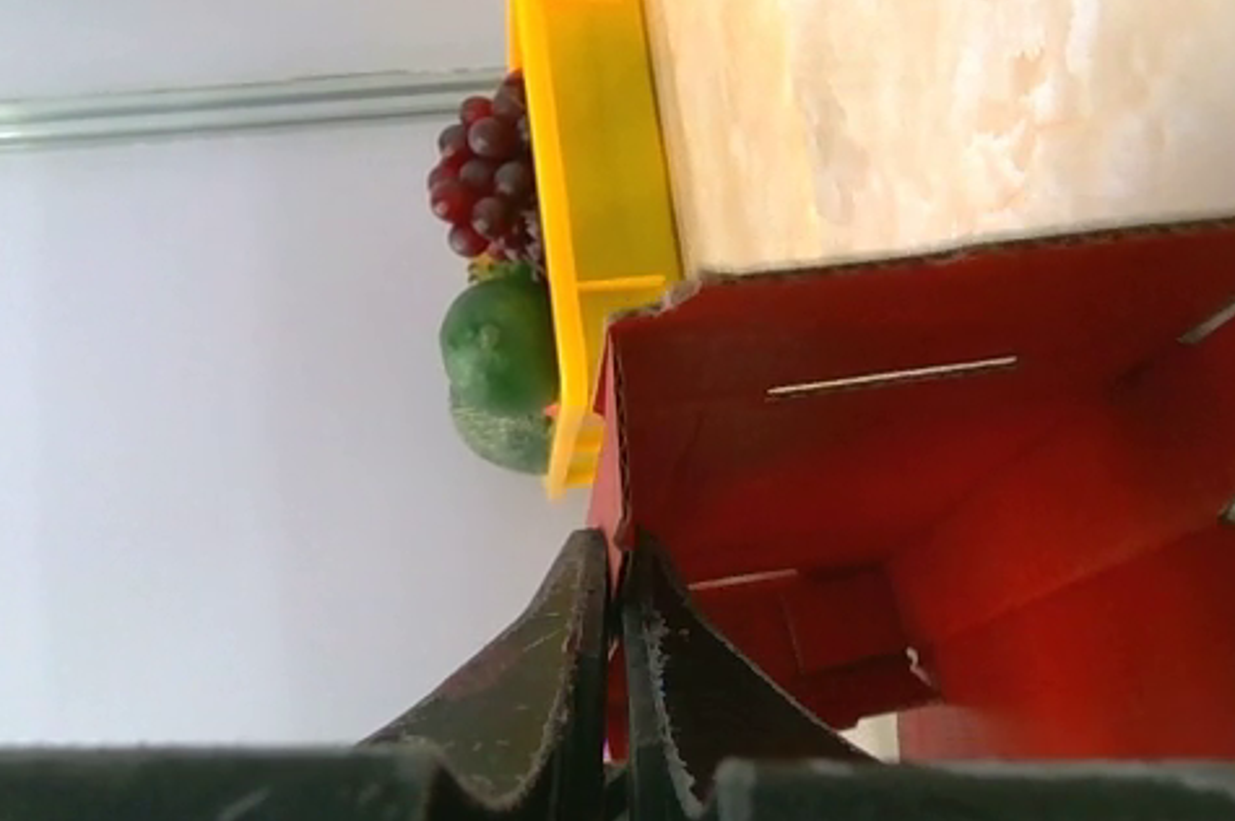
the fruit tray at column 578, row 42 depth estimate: 48.4 cm
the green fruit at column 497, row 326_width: 5.0 cm
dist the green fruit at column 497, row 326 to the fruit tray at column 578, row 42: 14.6 cm
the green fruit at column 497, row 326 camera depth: 45.2 cm
